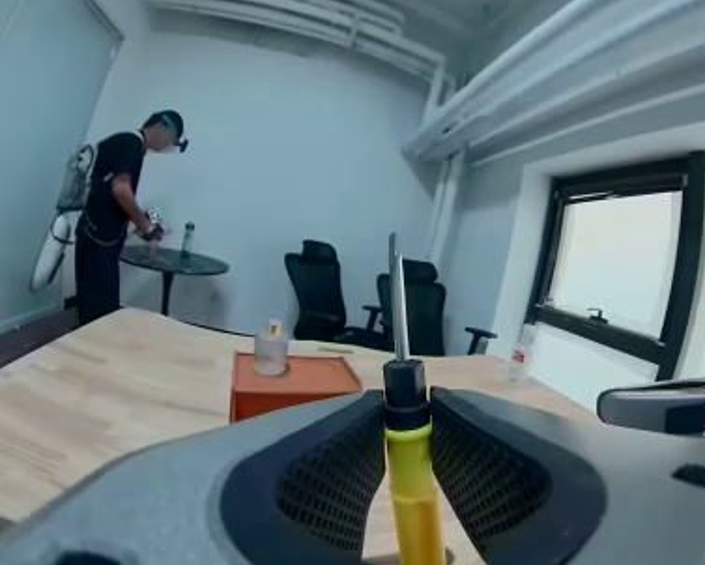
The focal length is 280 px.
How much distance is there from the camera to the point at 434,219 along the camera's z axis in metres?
2.129

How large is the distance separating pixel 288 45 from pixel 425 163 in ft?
5.443

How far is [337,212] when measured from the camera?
7.677ft

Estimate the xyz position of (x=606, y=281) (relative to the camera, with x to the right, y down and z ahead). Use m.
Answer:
(1.314, 0.027, 1.130)

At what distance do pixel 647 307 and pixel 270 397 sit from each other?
153.7 centimetres

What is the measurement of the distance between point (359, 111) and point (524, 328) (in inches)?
88.42

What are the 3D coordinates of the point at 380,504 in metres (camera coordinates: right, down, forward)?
(0.030, 0.315, 0.351)

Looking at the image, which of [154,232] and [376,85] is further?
[376,85]

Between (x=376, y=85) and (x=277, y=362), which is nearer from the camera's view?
(x=277, y=362)

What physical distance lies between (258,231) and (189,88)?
1372 millimetres

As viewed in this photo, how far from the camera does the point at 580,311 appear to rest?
1.277 meters

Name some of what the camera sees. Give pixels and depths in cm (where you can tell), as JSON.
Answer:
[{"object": "yellow-handled screwdriver", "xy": [412, 492], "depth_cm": 9.6}, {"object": "person", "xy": [122, 210]}, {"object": "orange box", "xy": [292, 386], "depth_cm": 50.5}]

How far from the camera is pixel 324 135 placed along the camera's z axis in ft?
7.264

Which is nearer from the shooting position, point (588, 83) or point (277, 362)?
point (277, 362)

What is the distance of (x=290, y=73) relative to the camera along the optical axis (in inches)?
81.57

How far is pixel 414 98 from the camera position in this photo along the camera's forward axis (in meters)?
2.269

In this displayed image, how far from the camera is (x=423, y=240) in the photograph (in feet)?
8.178

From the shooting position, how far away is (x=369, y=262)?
245.1 cm
